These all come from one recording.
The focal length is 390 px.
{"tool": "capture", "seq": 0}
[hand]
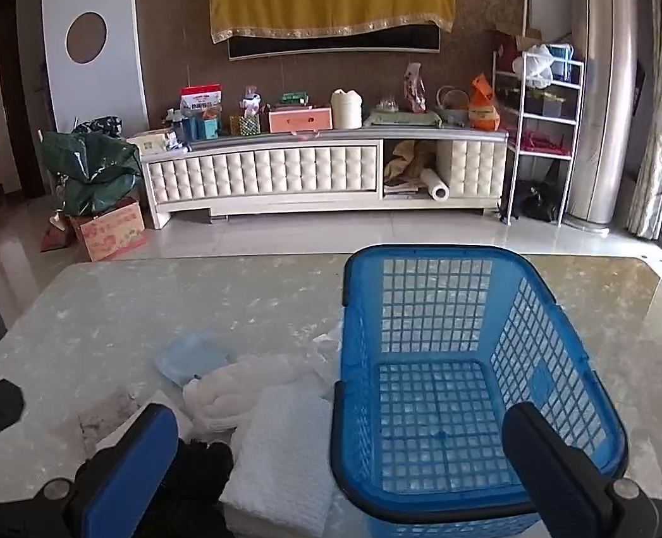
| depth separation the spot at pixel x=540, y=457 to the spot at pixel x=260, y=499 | 0.15 m. |
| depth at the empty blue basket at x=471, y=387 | 0.36 m. |
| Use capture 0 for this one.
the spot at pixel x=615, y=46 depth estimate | 1.19 m. |
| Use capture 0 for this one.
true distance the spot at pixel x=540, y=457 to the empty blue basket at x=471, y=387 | 0.31 m. |
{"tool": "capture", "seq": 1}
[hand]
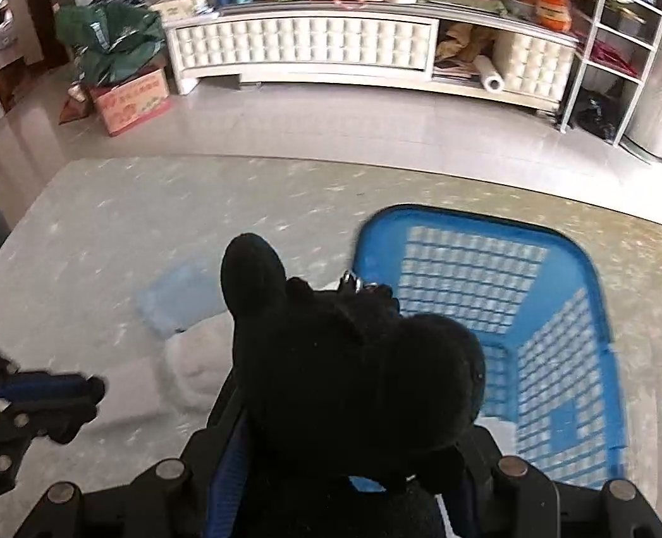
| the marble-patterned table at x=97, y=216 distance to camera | 0.48 m. |
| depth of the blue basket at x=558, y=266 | 0.26 m. |
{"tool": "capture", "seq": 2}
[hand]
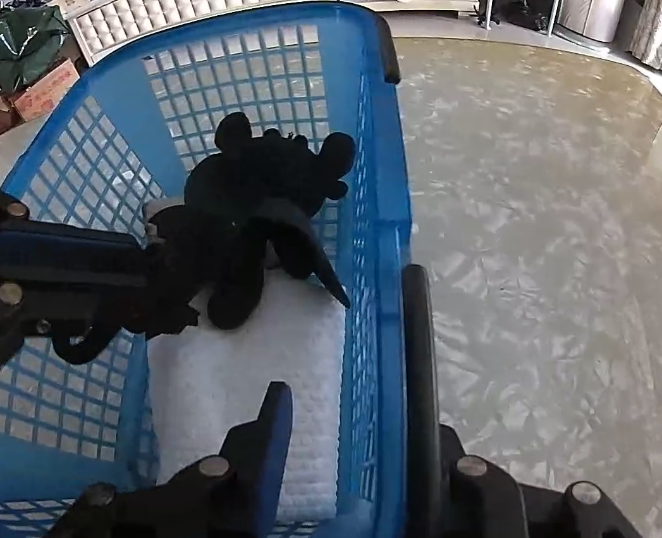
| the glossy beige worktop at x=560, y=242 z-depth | 0.25 m. |
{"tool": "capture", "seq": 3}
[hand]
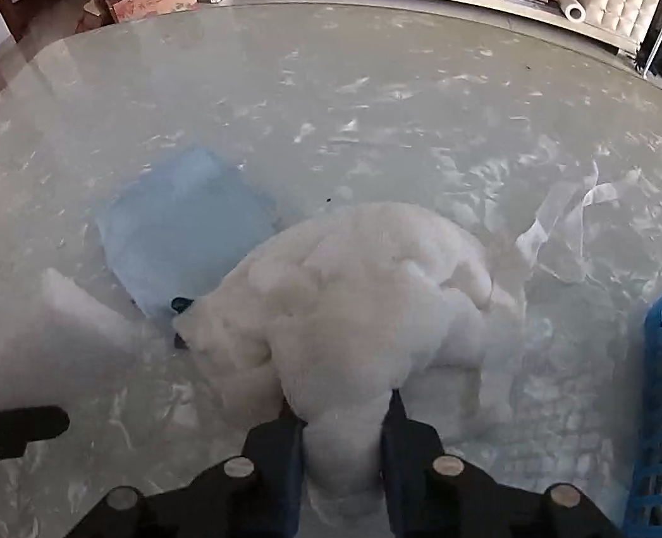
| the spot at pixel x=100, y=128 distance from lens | 0.22 m. |
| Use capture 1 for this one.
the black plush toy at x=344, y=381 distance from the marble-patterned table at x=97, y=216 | 0.53 m. |
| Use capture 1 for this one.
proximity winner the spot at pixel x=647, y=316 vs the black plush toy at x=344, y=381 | The black plush toy at x=344, y=381. |
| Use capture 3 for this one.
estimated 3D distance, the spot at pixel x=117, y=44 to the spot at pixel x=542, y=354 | 0.42 m. |
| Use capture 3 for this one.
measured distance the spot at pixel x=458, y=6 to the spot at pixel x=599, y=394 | 1.46 m. |
